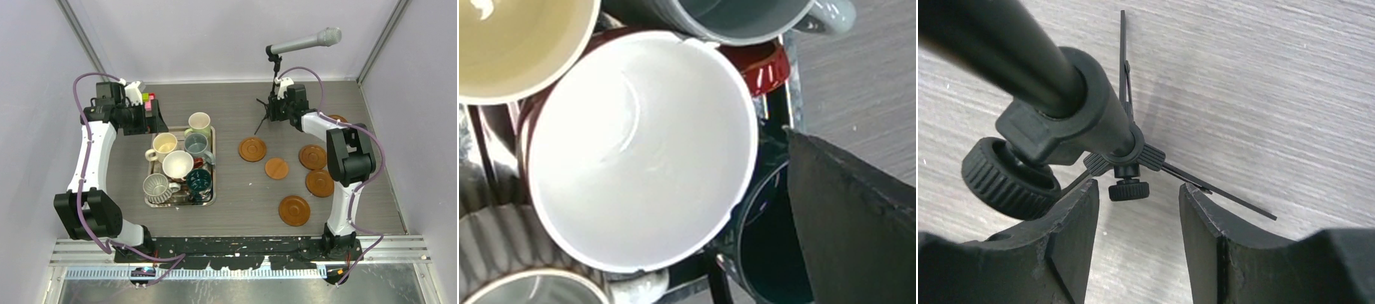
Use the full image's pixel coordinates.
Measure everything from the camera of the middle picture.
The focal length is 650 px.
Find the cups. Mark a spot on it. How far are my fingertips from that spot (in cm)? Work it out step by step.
Where the fingertips would meet: pixel (597, 142), depth ~ 14.9 cm
Cups: pixel (634, 152), depth ~ 35.7 cm
Ahead = object depth - fingertip depth = 35.7 - 14.9 = 20.8 cm
Right of the fingertips ~ 1.7 cm
Down from the fingertips ~ 3.0 cm
Distance = sqrt(ahead**2 + right**2 + down**2) = sqrt(20.8**2 + 1.7**2 + 3.0**2) = 21.1 cm
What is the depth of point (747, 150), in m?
0.31
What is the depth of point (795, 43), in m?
0.40
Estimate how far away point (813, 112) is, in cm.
42.1
